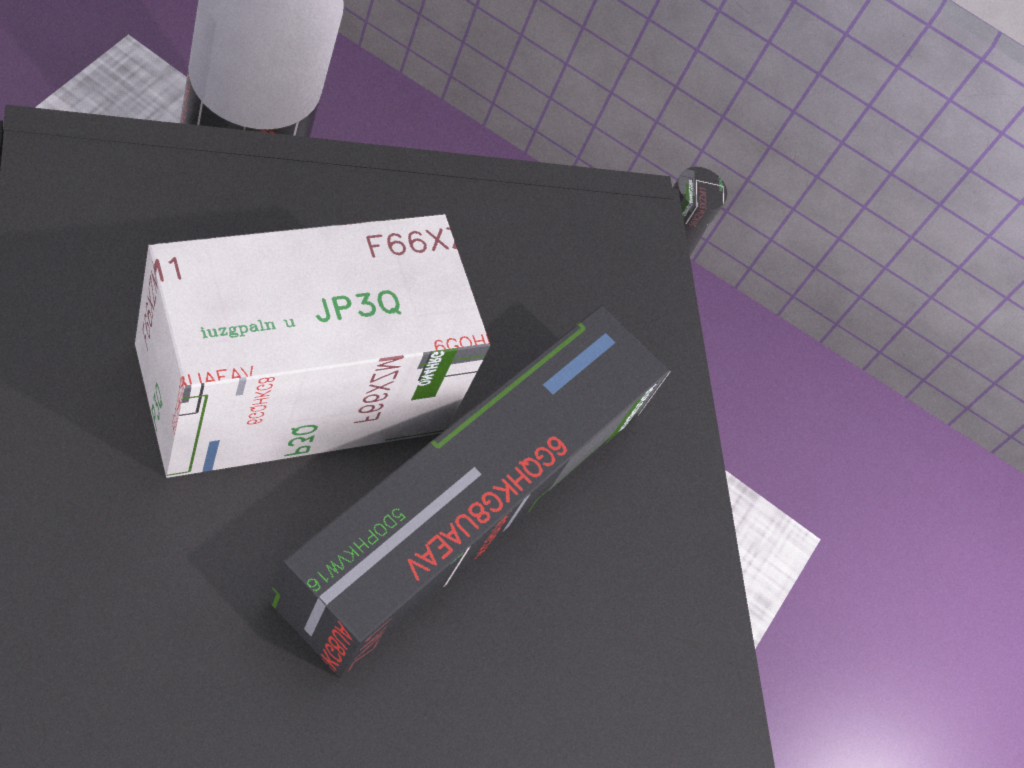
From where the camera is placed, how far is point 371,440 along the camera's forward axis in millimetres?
650

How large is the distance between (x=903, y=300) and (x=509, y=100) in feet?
1.32

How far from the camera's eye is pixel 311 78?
0.97m

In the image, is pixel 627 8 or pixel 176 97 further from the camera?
pixel 627 8

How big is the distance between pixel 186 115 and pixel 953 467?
0.65m

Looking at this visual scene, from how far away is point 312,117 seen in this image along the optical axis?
3.356 ft

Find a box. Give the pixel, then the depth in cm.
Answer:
(463, 490), 60.8 cm

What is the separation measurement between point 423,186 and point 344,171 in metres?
0.04

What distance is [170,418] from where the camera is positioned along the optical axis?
59.3 cm

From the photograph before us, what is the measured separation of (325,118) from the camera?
3.981ft

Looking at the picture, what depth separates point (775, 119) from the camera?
129.2cm

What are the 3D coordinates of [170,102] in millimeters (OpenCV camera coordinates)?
(-261, -216, 1177)

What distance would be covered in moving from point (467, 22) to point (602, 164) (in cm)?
18.0

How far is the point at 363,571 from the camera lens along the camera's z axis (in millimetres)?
579

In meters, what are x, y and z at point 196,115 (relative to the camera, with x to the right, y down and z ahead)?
(-0.207, -0.176, 1.007)

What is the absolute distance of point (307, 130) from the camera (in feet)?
3.38

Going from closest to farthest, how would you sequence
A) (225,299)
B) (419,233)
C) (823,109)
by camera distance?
(225,299)
(419,233)
(823,109)
